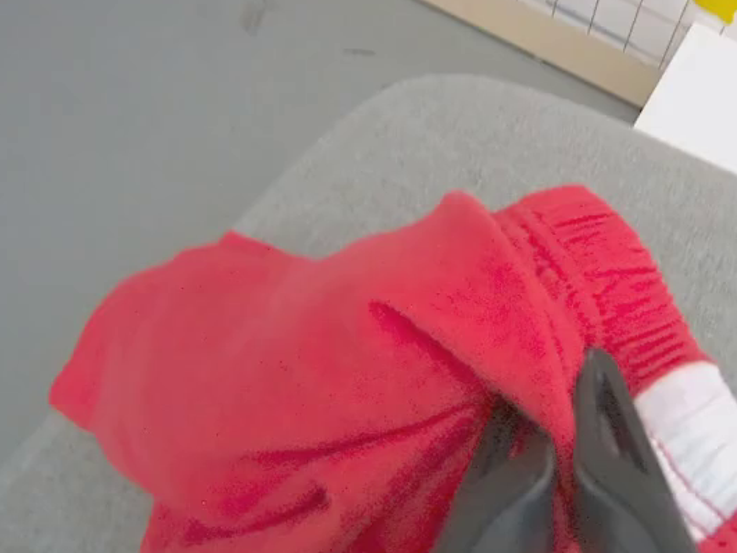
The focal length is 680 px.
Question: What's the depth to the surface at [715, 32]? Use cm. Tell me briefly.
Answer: 71 centimetres from the camera.

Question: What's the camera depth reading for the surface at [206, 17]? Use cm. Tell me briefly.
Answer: Approximately 92 centimetres.

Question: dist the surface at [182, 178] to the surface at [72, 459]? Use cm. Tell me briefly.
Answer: About 56 centimetres, straight-line.

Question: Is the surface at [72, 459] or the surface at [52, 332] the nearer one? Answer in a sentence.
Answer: I'd say the surface at [72, 459].

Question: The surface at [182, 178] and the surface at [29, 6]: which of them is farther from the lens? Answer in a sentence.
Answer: My answer is the surface at [29, 6].

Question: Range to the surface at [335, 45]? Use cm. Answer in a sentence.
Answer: It's about 89 centimetres away.

